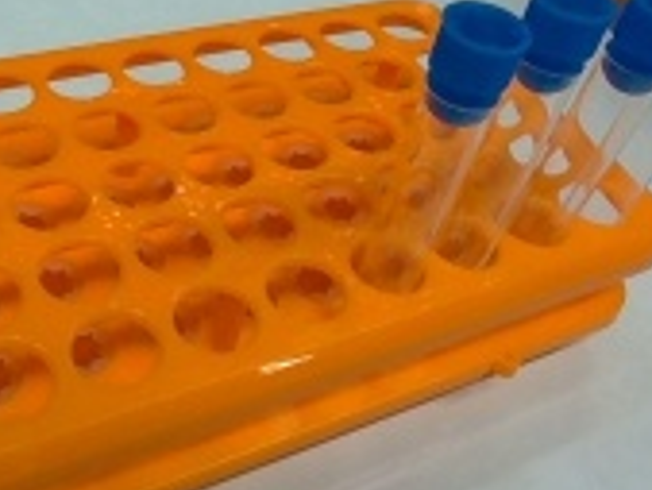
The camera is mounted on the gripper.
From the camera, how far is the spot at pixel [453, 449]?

The camera is 9.0 in from the spot at pixel [453, 449].

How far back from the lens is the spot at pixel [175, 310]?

The spot at pixel [175, 310] sits about 7.0 in away.

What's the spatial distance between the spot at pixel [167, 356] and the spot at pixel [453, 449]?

Around 3.7 in, point to point.

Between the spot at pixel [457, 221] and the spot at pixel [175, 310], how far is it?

2.8 in or so.

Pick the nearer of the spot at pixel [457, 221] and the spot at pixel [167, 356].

The spot at pixel [167, 356], I think.

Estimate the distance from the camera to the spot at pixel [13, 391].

The depth is 6.4 in.

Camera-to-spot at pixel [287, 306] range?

I'd estimate 7.6 in.

